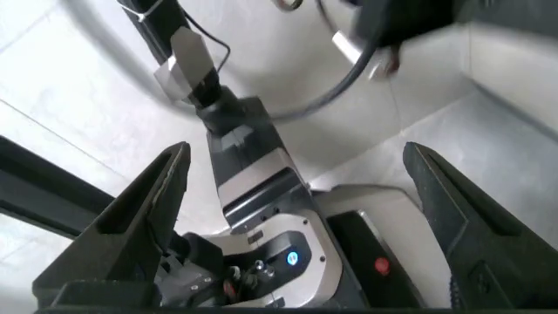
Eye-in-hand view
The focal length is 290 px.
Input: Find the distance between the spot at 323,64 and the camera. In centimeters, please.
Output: 72.3 cm
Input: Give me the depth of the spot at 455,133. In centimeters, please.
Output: 88.9 cm
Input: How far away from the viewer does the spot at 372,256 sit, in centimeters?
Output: 62.7 cm
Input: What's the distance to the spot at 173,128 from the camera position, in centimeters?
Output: 74.2 cm
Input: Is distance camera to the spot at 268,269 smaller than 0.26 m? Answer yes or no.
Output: No
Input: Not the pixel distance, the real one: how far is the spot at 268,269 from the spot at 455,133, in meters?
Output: 0.756 m
